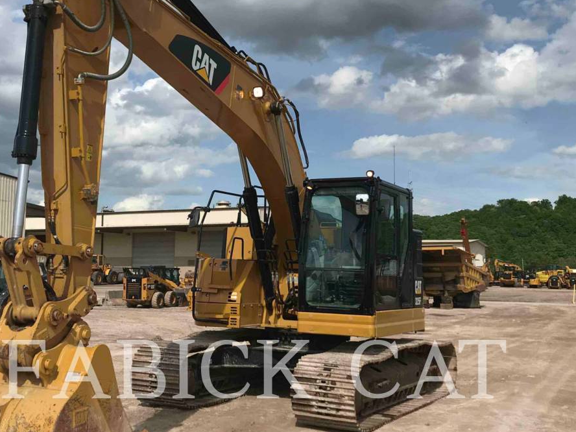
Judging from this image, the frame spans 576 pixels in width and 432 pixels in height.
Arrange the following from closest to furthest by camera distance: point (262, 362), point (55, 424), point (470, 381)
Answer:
point (55, 424), point (262, 362), point (470, 381)

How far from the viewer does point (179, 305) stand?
32.5 m

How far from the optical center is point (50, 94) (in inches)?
240

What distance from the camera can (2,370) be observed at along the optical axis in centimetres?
554

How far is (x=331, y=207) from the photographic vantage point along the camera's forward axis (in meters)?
9.29

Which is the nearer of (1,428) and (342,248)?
(1,428)

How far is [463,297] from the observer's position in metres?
32.3

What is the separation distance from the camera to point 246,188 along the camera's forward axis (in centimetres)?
985

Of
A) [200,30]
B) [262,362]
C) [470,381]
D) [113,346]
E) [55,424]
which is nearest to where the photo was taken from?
[55,424]

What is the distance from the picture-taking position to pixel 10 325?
559 centimetres

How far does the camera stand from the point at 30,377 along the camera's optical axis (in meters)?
5.45

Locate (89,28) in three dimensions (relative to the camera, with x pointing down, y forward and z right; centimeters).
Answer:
(-163, 643, -173)

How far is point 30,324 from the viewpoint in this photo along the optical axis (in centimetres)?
555

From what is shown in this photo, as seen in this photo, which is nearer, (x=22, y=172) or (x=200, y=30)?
(x=22, y=172)

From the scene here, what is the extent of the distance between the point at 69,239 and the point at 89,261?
0.25 m

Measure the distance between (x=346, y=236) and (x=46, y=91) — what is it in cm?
426

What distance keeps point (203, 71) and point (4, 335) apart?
3.78 metres

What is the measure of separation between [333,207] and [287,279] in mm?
1227

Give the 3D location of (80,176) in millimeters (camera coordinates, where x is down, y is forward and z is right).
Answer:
(-330, 6250, -1746)

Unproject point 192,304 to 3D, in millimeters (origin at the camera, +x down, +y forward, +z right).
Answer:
(1159, 9884, -1258)

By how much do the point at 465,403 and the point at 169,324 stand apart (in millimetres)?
13720

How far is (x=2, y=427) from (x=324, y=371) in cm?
391

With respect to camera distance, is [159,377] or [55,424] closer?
[55,424]
